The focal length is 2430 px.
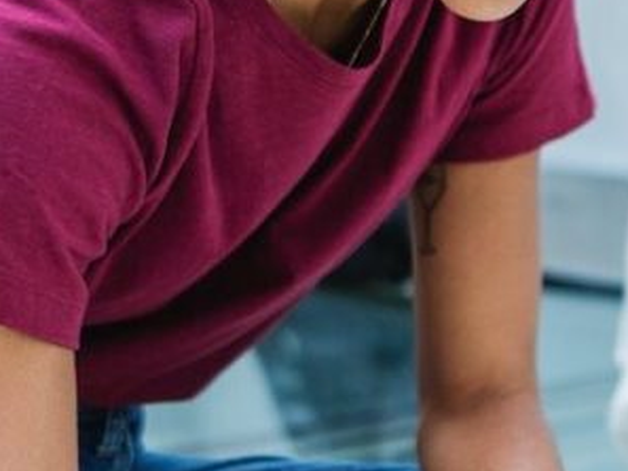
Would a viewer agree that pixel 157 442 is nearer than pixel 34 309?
No

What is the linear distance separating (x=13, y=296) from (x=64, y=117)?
78mm

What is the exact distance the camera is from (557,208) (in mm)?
3115

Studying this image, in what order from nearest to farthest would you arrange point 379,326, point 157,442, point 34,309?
point 34,309, point 157,442, point 379,326

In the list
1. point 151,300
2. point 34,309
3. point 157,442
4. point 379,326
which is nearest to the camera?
point 34,309

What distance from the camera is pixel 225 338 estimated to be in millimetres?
1279

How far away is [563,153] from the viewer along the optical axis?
120 inches

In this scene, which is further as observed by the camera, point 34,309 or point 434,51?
point 434,51

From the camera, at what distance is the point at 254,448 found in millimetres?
2380

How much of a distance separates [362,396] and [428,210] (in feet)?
4.28

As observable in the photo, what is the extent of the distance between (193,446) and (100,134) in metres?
1.37

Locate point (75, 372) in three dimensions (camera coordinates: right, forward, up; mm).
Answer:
(-109, 1147, -63)

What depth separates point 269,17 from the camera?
1.13 m

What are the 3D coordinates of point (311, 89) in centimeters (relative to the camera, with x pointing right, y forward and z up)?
(0, 116, 7)

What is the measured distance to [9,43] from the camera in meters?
1.03

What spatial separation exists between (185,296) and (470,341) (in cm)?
16

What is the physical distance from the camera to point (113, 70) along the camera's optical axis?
105 centimetres

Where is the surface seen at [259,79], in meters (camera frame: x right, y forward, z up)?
(-0.03, 1.14, 0.07)

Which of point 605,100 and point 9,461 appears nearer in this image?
point 9,461

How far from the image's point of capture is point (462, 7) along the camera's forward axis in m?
1.08

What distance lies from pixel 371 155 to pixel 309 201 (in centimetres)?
4

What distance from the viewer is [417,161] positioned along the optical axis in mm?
1241

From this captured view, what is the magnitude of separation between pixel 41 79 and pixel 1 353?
0.11 m
